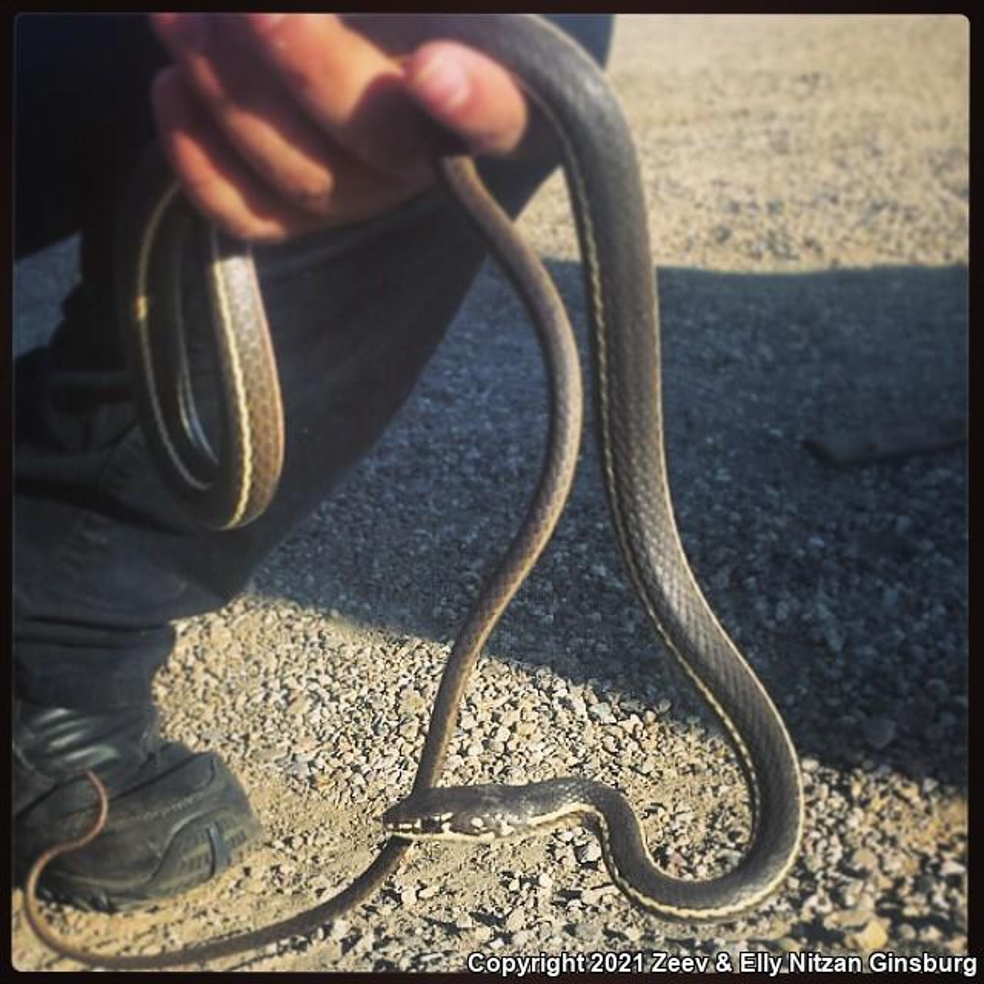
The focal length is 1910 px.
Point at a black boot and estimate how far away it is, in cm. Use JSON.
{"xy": [143, 807], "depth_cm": 98.8}
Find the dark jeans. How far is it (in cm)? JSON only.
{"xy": [82, 378], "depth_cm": 93.2}
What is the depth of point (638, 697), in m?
0.970
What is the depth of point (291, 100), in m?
0.747
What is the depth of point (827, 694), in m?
0.993
